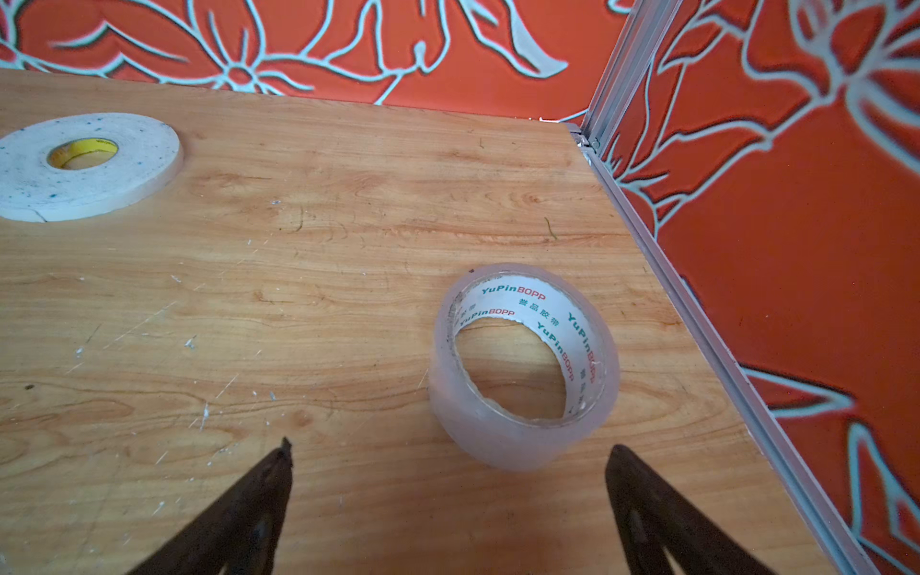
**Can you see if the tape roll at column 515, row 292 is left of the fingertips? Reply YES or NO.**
NO

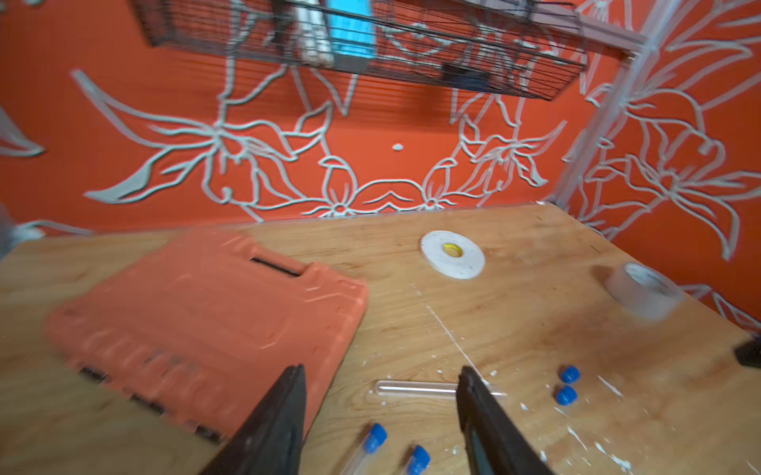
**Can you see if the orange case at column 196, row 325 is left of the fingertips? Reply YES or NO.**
YES

